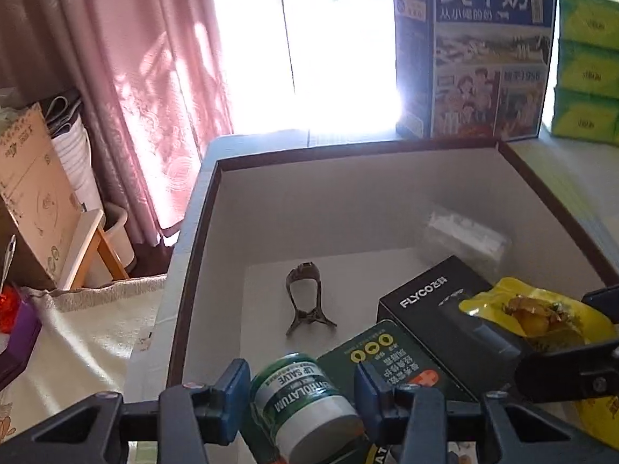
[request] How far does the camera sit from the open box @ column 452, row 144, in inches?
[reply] 12.2 in
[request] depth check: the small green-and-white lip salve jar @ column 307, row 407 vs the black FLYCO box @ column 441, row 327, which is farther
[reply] The black FLYCO box
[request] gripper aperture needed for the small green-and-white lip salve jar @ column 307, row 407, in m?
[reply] 0.028 m
